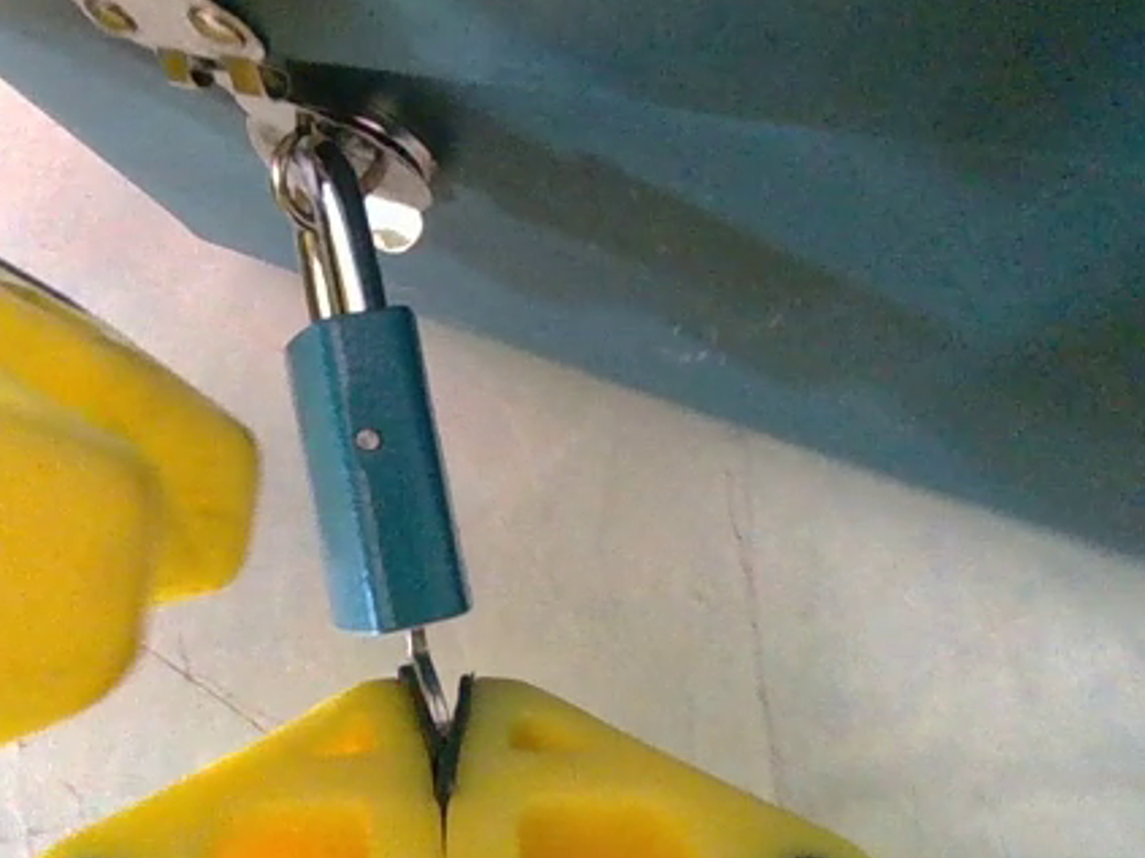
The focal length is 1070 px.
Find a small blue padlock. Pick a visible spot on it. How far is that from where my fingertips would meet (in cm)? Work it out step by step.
Where the fingertips would meet: at (443, 745), depth ≈ 9.3 cm
Small blue padlock: at (364, 407), depth ≈ 8.3 cm
Forward = object depth - fingertip depth = 8.3 - 9.3 = -1.0 cm
Right of the fingertips ≈ -0.6 cm
Down from the fingertips ≈ -3.0 cm
Distance = √(forward² + right² + down²) = √((-1.0)² + (-0.6)² + (-3.0)²) = 3.2 cm
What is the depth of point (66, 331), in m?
0.098
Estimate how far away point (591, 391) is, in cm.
14.1
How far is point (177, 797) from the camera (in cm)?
7.2
